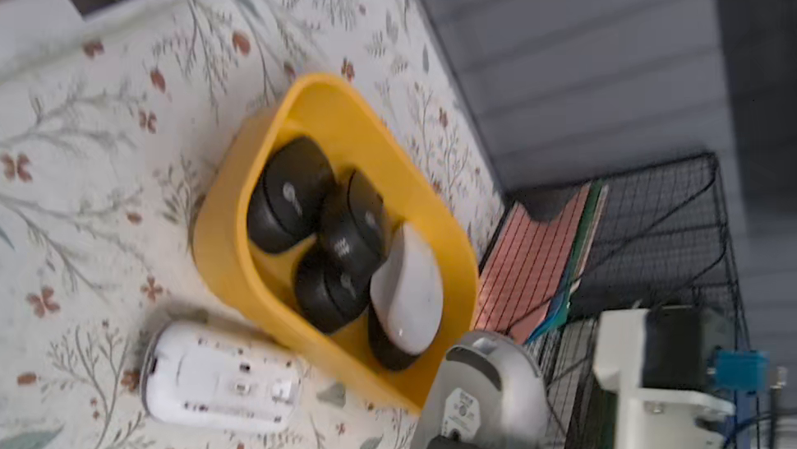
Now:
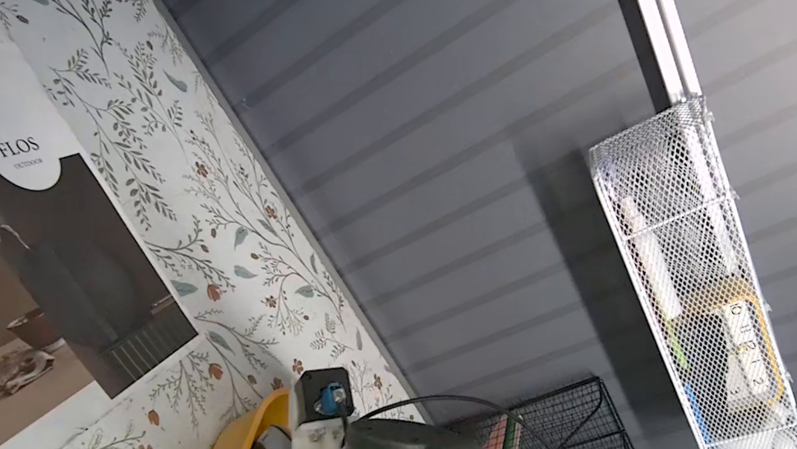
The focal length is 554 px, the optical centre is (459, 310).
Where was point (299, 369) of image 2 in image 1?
[349, 74]
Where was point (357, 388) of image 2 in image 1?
[419, 119]
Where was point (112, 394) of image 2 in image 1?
[83, 11]
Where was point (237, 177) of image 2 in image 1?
out of view
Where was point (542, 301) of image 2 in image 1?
[666, 38]
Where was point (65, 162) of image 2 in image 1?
out of view
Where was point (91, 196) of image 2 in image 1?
out of view
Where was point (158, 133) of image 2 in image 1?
out of view
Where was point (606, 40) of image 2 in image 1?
out of view
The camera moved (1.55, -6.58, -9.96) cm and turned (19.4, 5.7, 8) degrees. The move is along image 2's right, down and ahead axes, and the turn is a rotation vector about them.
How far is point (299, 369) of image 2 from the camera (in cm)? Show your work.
In image 1: (349, 74)
Lens distortion: small, but non-square pixels can throw off triangulation
Depth by eye ≈ 60.2 cm
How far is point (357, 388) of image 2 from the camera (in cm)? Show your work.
In image 1: (419, 119)
Lens distortion: small, but non-square pixels can throw off triangulation
Depth by eye ≈ 68.1 cm
